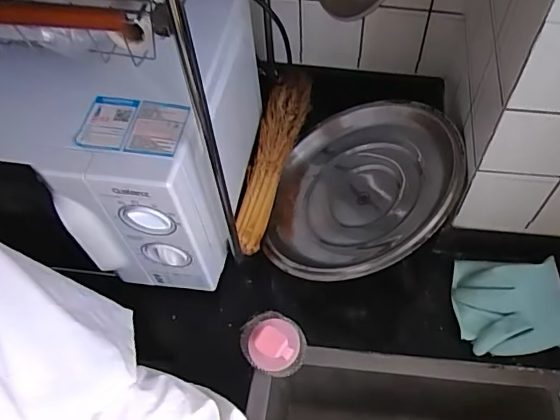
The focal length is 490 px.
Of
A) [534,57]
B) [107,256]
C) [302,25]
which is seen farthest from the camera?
[302,25]

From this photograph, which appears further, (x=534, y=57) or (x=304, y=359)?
(x=304, y=359)

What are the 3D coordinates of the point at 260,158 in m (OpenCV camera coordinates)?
(-0.026, -0.077, 0.735)

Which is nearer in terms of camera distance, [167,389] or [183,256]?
[167,389]

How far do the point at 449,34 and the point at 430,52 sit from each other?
4.9 cm

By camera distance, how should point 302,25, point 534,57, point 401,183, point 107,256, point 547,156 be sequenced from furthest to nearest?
point 302,25, point 401,183, point 107,256, point 547,156, point 534,57

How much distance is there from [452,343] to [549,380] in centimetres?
12.8

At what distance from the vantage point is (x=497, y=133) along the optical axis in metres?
0.497

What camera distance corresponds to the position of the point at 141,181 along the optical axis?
46.4cm

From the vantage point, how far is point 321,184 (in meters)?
0.747

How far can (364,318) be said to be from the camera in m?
0.669

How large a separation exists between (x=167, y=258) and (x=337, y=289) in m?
0.244

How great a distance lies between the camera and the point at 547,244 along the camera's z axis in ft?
2.133

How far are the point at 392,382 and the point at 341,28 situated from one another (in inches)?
21.65

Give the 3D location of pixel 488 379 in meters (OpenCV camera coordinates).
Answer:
(0.265, 0.216, 0.592)

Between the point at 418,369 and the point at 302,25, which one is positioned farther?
the point at 302,25

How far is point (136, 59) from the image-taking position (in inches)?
17.74

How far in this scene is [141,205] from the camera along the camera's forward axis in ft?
1.627

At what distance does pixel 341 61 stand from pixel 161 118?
0.450 metres

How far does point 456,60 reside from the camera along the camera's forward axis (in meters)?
0.796

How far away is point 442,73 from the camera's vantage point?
0.830m

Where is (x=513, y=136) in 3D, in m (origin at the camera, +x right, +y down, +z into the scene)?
(0.251, -0.079, 0.496)

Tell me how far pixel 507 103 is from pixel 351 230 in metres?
0.287
